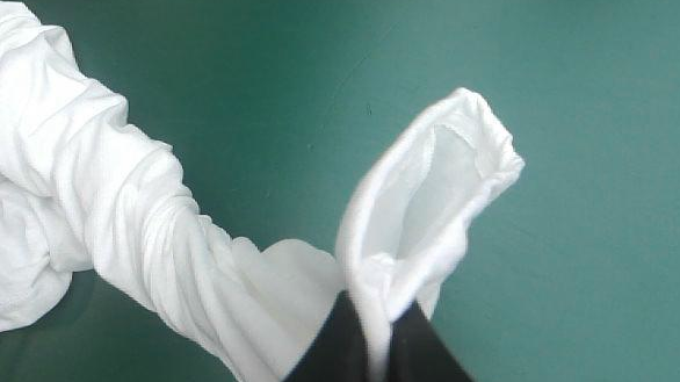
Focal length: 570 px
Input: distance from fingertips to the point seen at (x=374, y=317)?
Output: 2.0 centimetres
